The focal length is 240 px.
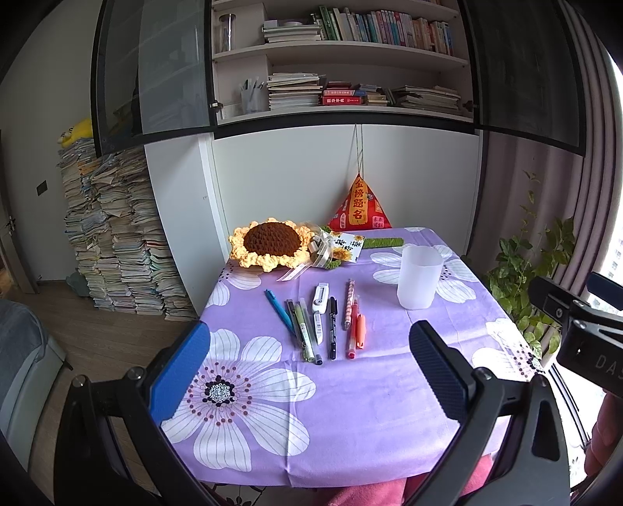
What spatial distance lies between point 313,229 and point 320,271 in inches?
4.23

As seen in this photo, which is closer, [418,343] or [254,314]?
[418,343]

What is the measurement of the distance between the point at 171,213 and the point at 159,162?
0.20 metres

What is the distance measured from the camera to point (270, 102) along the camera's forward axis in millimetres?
709

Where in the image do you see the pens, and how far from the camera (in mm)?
(333,325), 374 mm

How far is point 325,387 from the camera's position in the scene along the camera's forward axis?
0.922 feet

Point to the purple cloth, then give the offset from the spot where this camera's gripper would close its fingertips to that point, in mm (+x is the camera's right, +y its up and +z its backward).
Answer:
(351, 420), offset (46, -166, -104)

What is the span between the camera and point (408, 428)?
21.3 cm

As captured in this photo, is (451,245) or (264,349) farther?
(451,245)

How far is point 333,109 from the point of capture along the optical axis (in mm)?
696

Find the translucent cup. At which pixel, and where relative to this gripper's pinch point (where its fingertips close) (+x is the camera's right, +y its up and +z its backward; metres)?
(419, 277), offset (0.172, -0.003, -0.228)

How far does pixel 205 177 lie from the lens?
713 mm

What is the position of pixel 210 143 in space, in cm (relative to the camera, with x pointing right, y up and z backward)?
(-35.7, 38.6, -71.4)

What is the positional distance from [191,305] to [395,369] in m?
1.07

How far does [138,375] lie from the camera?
60 millimetres

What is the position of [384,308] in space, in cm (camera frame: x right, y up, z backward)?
(12.7, -9.7, -40.5)

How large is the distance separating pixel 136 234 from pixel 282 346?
3.216ft

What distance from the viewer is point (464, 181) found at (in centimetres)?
81.2

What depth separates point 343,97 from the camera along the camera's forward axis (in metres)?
0.68

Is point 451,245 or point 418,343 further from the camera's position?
point 451,245
